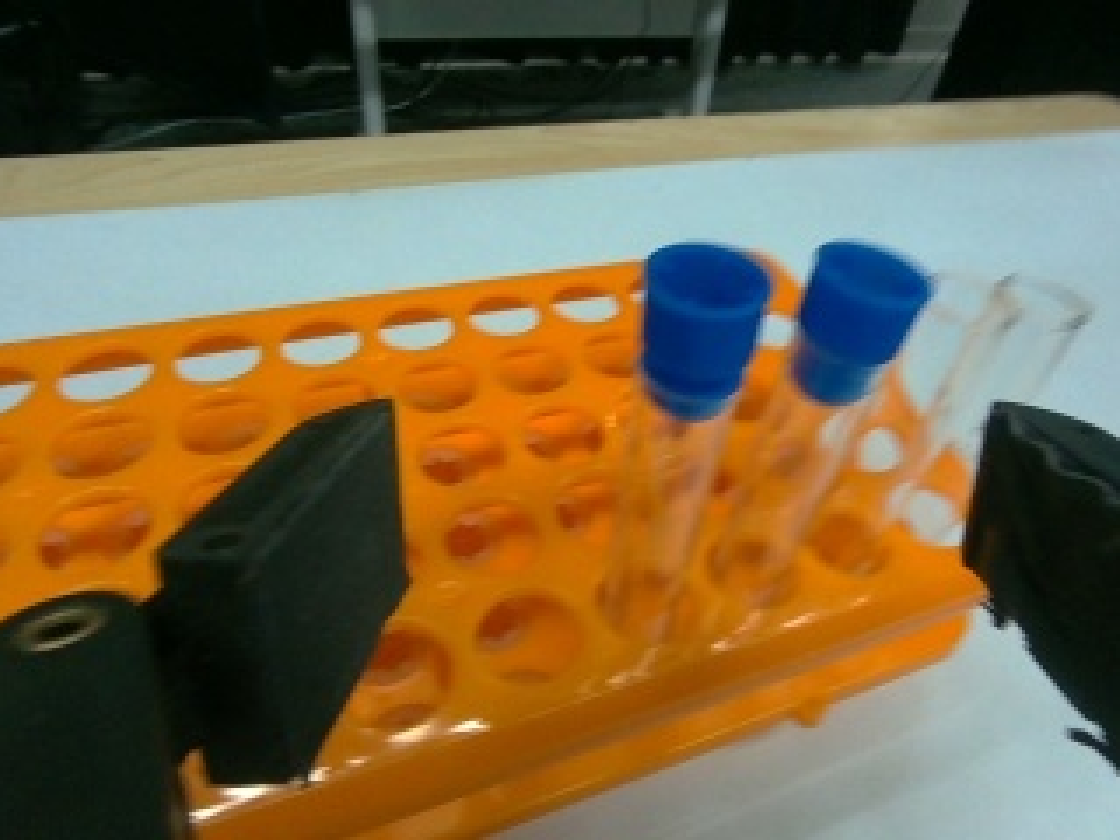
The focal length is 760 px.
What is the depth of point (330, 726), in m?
0.08
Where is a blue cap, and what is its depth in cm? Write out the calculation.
Position in the image: (705, 281)
Endpoints: (701, 419), (708, 247)
Apparent size = √((708 - 701)² + (419 - 247)²) = 172 px
Physical size ≈ 2.2 cm
Distance from the camera = focal length · physical size / apparent size = 760 · 2.2 / 172 = 9.7 cm
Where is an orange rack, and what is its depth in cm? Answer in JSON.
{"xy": [61, 442], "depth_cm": 15.2}
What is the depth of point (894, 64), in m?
2.48
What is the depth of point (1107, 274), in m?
0.35
